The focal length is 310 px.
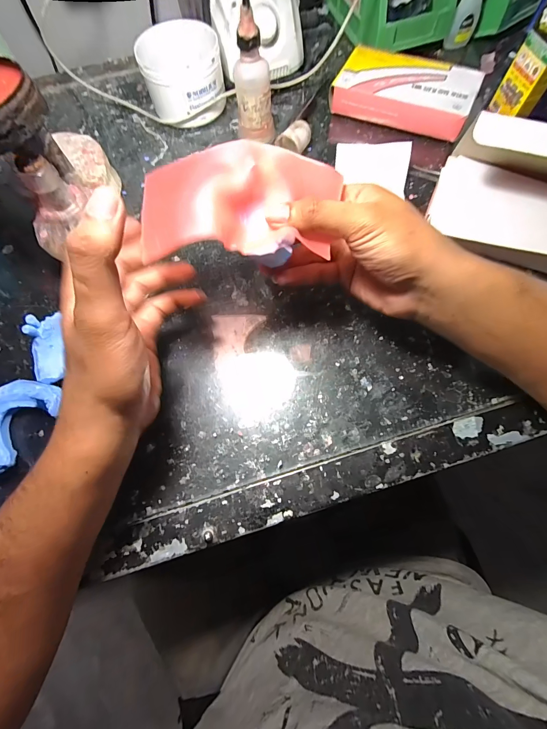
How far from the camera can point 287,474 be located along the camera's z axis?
24.8 cm

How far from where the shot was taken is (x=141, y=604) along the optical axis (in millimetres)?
448

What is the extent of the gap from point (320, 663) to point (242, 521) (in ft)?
0.495

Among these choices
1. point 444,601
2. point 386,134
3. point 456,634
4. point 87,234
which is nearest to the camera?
point 87,234

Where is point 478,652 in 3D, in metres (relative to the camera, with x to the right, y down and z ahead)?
(0.131, 0.184, 0.199)

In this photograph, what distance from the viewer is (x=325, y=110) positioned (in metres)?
0.384

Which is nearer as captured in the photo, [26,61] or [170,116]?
[170,116]

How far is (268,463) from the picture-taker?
0.251 meters

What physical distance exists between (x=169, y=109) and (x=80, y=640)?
49.64 inches

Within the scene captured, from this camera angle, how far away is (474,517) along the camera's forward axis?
2.966 feet

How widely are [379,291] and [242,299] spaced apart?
0.424ft

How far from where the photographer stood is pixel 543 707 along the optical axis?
169mm

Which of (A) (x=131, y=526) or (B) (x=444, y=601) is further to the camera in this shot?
(B) (x=444, y=601)

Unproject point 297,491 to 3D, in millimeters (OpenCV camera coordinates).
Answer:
(19, 99, 243)

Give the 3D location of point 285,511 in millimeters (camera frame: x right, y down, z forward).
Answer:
(9, 113, 239)

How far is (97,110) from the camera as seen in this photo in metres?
0.398

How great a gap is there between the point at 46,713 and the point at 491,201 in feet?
4.767

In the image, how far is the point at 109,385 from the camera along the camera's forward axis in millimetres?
165

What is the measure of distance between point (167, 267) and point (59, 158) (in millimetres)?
178

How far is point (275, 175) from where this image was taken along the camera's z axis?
0.207m

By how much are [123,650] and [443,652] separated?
1085 millimetres

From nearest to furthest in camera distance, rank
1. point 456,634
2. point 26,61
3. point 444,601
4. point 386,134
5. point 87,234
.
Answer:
point 87,234, point 456,634, point 444,601, point 386,134, point 26,61

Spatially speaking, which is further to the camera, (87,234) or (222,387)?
(222,387)
